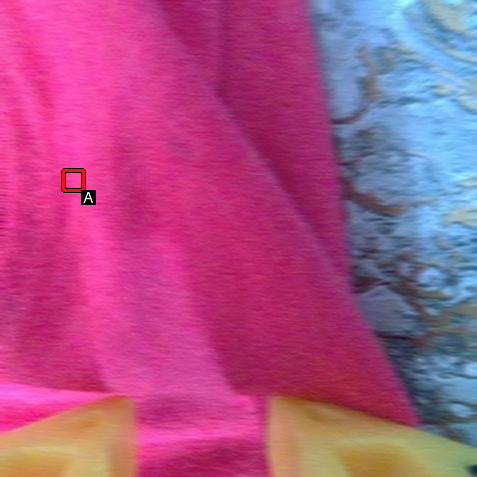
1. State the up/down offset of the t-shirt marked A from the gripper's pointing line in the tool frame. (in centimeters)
4.0cm up.
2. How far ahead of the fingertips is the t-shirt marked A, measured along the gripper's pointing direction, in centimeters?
Roughly 2.0cm.
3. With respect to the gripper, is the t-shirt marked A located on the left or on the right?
Left.
